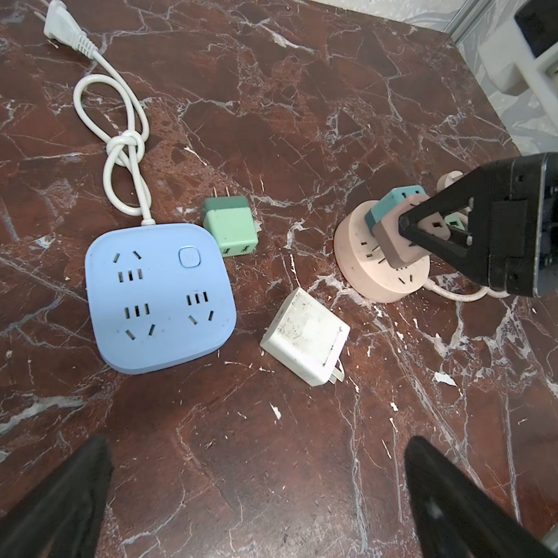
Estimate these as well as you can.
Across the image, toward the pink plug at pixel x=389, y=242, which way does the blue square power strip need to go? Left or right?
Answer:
Right
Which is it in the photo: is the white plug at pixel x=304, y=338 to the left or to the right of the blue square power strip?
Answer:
Right
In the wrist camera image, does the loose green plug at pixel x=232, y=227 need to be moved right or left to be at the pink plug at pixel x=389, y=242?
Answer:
Right
